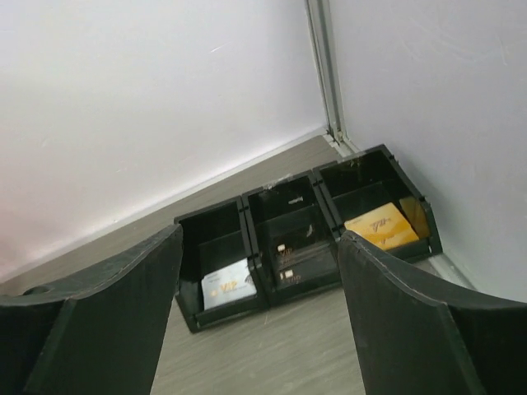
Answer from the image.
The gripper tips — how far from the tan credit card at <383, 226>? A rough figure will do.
39cm

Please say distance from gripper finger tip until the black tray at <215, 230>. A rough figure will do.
41cm

